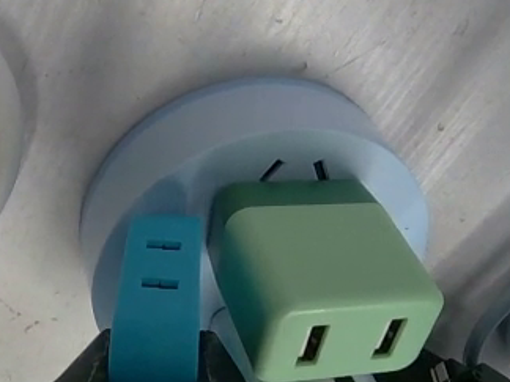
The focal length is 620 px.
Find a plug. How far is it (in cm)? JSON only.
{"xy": [329, 294], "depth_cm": 13.2}
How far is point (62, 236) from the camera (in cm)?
18.9
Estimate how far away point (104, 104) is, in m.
0.163
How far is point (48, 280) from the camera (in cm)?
20.0
